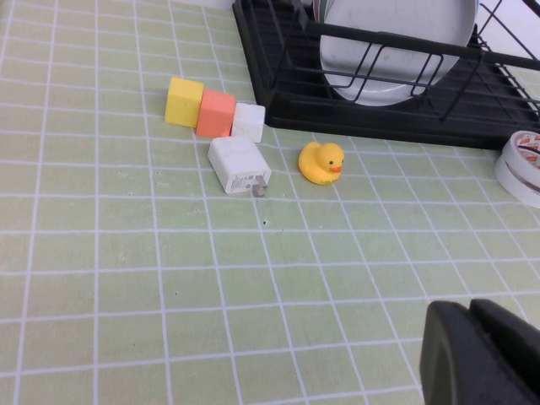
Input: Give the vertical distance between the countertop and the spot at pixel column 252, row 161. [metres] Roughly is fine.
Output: Relative to the countertop, the height of the spot at pixel column 252, row 161 is 0.03 m.
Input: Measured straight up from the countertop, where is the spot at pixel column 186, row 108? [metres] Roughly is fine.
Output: The spot at pixel column 186, row 108 is 0.02 m above the countertop.
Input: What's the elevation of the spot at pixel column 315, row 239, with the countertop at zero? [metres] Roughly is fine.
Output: Relative to the countertop, the height of the spot at pixel column 315, row 239 is 0.00 m.
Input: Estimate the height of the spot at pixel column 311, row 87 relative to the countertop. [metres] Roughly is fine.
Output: The spot at pixel column 311, row 87 is 0.02 m above the countertop.
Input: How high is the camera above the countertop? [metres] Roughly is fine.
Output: The lens's height over the countertop is 0.35 m.
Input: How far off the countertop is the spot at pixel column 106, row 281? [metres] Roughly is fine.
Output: Relative to the countertop, the height of the spot at pixel column 106, row 281 is 0.00 m.
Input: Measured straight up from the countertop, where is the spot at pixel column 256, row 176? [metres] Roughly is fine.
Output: Relative to the countertop, the height of the spot at pixel column 256, row 176 is 0.02 m.
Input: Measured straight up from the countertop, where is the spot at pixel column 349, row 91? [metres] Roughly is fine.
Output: Relative to the countertop, the height of the spot at pixel column 349, row 91 is 0.03 m.
